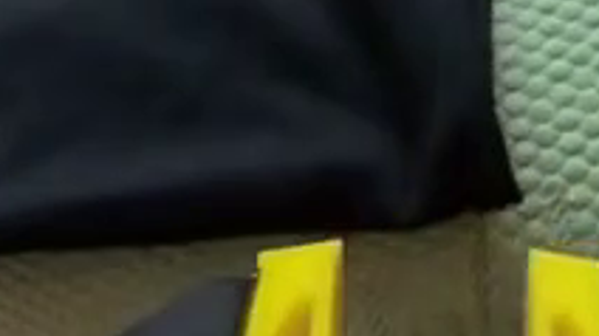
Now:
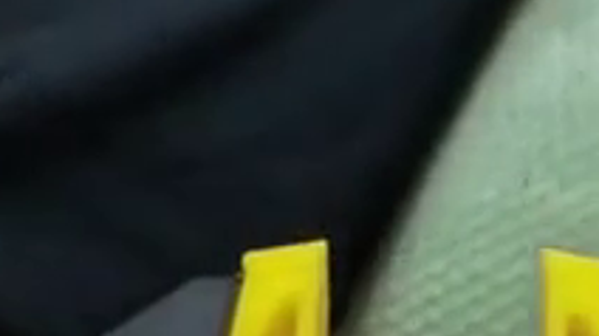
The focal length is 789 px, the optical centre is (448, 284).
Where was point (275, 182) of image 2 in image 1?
out of view
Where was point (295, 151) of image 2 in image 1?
out of view
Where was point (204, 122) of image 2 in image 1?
out of view
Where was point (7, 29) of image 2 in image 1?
out of view
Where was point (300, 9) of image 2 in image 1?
out of view
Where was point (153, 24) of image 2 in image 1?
out of view
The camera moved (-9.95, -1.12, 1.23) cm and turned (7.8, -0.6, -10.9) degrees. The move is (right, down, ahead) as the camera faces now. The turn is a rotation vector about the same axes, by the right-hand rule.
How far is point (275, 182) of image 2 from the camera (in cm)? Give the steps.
Same point in image 1: out of view, so can't triangulate
Estimated depth: about 24.0 cm
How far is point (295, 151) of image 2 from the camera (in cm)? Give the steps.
Same point in image 1: out of view, so can't triangulate
Estimated depth: about 24.4 cm
